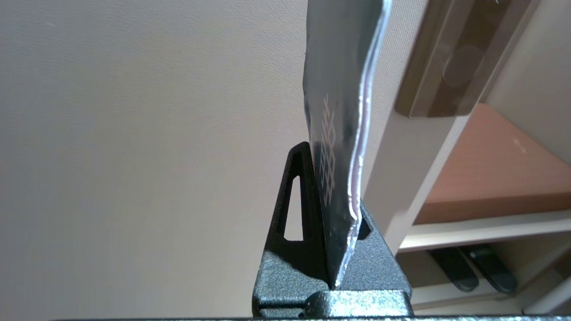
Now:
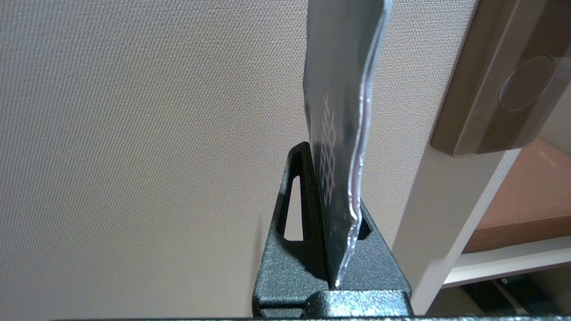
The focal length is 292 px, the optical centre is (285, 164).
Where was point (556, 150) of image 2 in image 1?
[529, 138]
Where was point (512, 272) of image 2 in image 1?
[475, 240]
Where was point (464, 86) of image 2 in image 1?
[418, 64]
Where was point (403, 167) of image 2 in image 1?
[373, 125]
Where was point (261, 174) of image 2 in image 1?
[263, 120]
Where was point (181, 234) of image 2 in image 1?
[200, 165]
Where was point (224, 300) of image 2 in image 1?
[227, 227]
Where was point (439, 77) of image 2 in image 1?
[400, 55]
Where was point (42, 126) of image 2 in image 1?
[113, 70]
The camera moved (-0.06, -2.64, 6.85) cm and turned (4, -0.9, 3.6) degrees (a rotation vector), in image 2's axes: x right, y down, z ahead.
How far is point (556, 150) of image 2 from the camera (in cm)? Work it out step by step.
Match in image 1: (529, 138)
Lens distortion: small
Without the rotation = (529, 138) rotated by (-4, 0.9, -3.6) degrees = (534, 143)
Disparity in x = 534 − 556 = -22 px
Pixels from centre = 534 − 285 = 249 px
Depth = (focal length × move right − pixels from centre × move ahead) ÷ disparity = (292 × (-0.06) − 249 × 6.85) ÷ (-22) = (-17.52 − 1705.65) ÷ (-22) = -1723.17 ÷ (-22) = 78.3 cm
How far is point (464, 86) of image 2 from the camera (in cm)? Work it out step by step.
Match in image 1: (418, 64)
Lens distortion: small
Without the rotation = (418, 64) rotated by (-4, 0.9, -3.6) degrees = (415, 78)
Disparity in x = 415 − 464 = -49 px
Pixels from centre = 415 − 285 = 130 px
Depth = (focal length × move right − pixels from centre × move ahead) ÷ disparity = (292 × (-0.06) − 130 × 6.85) ÷ (-49) = (-17.52 − 890.5) ÷ (-49) = -908.02 ÷ (-49) = 18.5 cm
